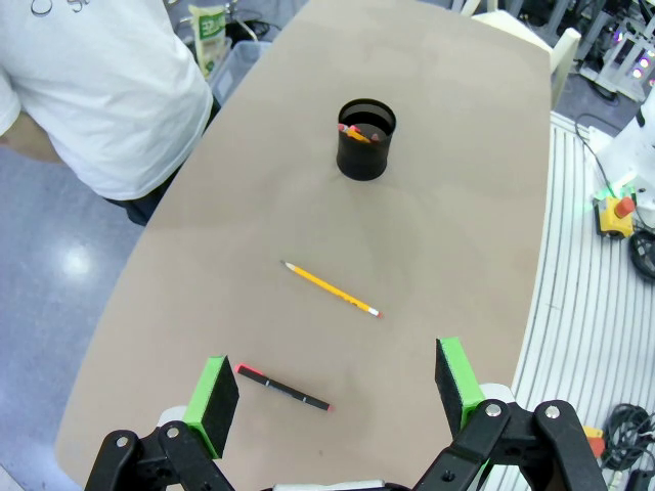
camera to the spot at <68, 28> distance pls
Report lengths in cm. approx. 36.3 cm
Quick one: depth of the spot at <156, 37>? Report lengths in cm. approx. 52.0 cm
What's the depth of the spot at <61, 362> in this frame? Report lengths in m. approx. 1.354 m
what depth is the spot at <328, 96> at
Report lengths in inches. approx. 25.2 in
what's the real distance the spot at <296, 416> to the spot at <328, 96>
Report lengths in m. approx. 0.535 m
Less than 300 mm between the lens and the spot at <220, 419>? yep
